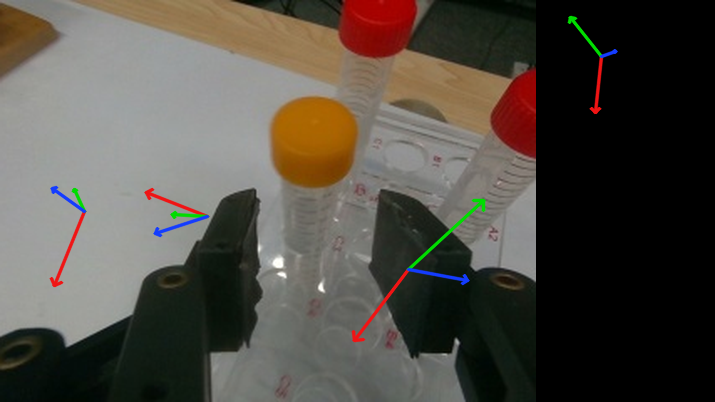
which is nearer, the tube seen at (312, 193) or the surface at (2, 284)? tube seen at (312, 193)
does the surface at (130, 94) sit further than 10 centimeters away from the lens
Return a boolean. True
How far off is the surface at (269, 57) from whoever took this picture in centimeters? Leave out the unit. 32.3
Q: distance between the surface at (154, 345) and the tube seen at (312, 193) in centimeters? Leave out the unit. 5.1
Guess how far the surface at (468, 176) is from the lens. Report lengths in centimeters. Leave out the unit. 10.7
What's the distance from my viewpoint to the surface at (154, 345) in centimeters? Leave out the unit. 5.4
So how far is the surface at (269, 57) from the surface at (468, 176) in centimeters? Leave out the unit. 25.4
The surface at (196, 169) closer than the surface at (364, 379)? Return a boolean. False
